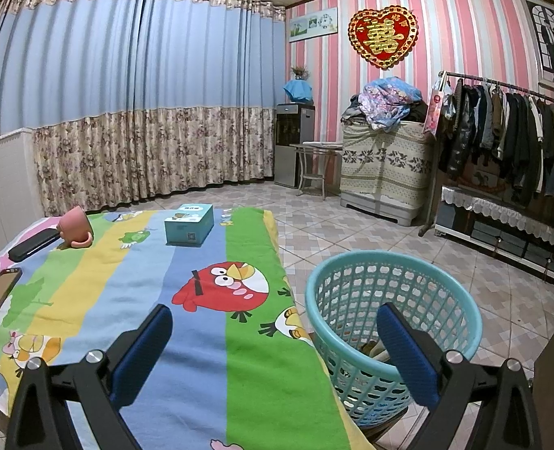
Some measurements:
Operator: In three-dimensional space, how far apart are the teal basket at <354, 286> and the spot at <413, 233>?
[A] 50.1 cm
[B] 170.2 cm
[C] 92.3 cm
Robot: B
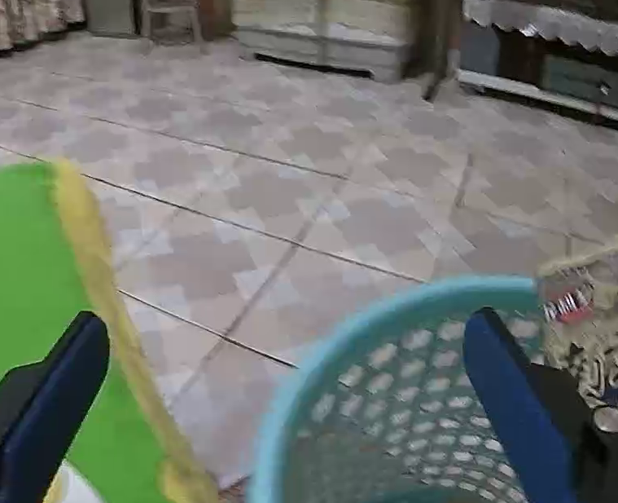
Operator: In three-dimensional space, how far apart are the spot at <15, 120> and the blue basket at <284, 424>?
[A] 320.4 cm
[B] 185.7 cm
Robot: B
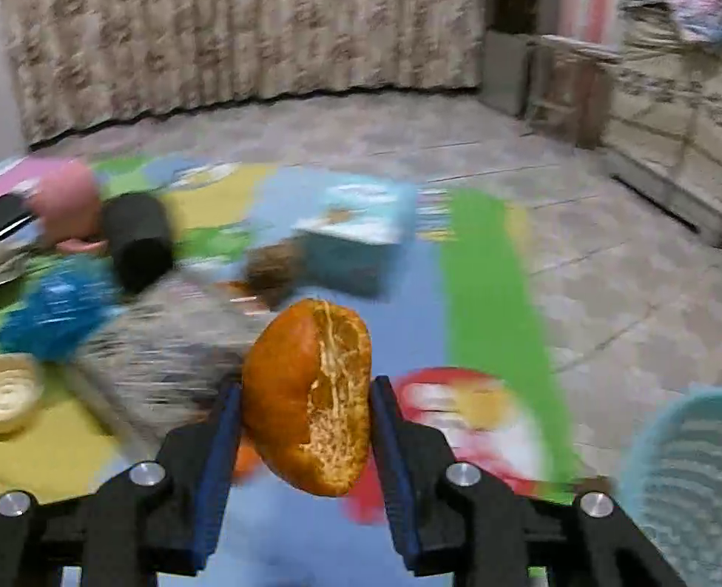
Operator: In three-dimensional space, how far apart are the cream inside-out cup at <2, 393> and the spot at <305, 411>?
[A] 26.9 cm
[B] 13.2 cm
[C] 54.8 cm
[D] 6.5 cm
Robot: A
